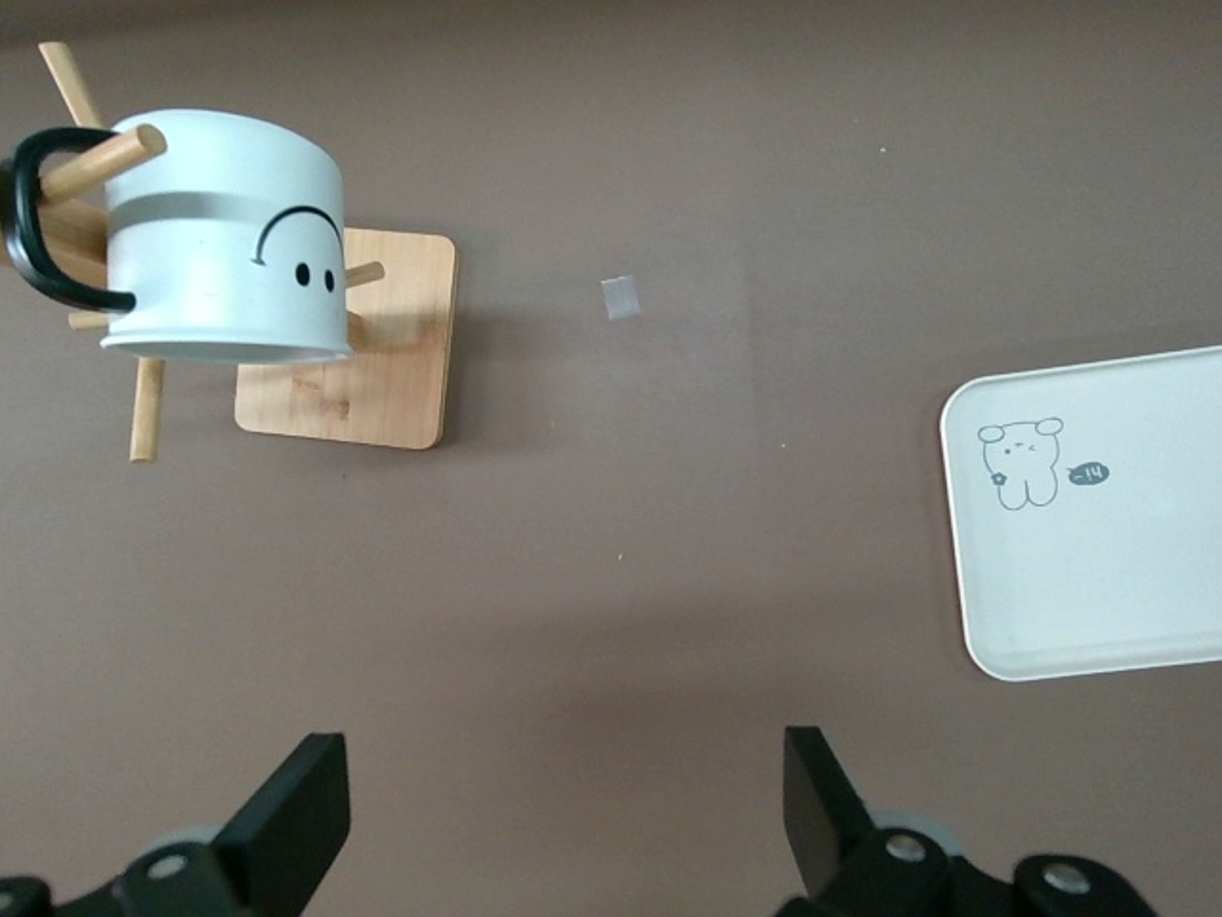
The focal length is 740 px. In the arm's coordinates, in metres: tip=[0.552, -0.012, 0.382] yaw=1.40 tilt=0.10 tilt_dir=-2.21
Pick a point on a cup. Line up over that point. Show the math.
Cup: at (226, 224)
Spot straight below the gripper: (649, 526)
Error right in the picture: about -0.131 m
Error up in the picture: about 0.146 m
Picture right, in the arm's axes = (cos(yaw), sin(yaw)) = (cos(1.40), sin(1.40)) = (0.170, 0.985)
Picture up, in the arm's axes = (-sin(yaw), cos(yaw)) = (-0.985, 0.170)
Move = error right * picture right + error up * picture up = -0.131 * (0.170, 0.985) + 0.146 * (-0.985, 0.170) = (-0.166, -0.104) m
Target = tip + move = (0.552, -0.012) + (-0.166, -0.104) = (0.386, -0.116) m
Length of the move = sqrt((-0.166)^2 + (-0.104)^2) = 0.196 m
Lined up already (within 0.02 m)? 0.196 >= 0.02, so no
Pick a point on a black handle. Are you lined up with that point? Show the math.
Black handle: at (35, 266)
Spot straight below the gripper: (649, 526)
Error right in the picture: about -0.180 m
Error up in the picture: about 0.128 m
Picture right, in the arm's axes = (cos(yaw), sin(yaw)) = (cos(1.40), sin(1.40)) = (0.170, 0.985)
Picture up, in the arm's axes = (-sin(yaw), cos(yaw)) = (-0.985, 0.170)
Move = error right * picture right + error up * picture up = -0.180 * (0.170, 0.985) + 0.128 * (-0.985, 0.170) = (-0.157, -0.156) m
Target = tip + move = (0.552, -0.012) + (-0.157, -0.156) = (0.395, -0.168) m
Length of the move = sqrt((-0.157)^2 + (-0.156)^2) = 0.221 m
Lined up (within 0.02 m)? 0.221 >= 0.02, so no
